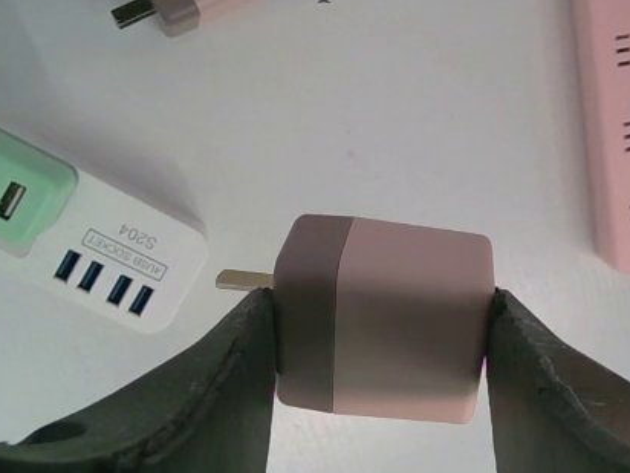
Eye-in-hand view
[request] Next, the distance between the surface at <511, 2> and the surface at <127, 32>. A rough figure will do.
[reply] about 0.18 metres
[request] What's the 3D distance the surface at <522, 0> to the surface at <465, 40>? A rough figure will do.
[reply] about 0.04 metres
[request] From the camera, how far is the surface at <127, 32>? A rough figure will do.
[reply] about 0.29 metres
[request] Is the gap between the camera and the surface at <465, 40> smaller than 0.5 metres?
[reply] yes
[request] What's the depth of the surface at <511, 2> in this frame? A rough figure will do.
[reply] about 0.32 metres
[request] How much farther from the camera is the surface at <395, 16> than the surface at <135, 432>? A rough figure will do.
[reply] about 0.23 metres
[request] What distance is the surface at <522, 0> from the camera at? A rough figure will do.
[reply] about 0.32 metres
[request] what is distance of the surface at <86, 461> to the camera
A rough figure will do.
[reply] about 0.05 metres
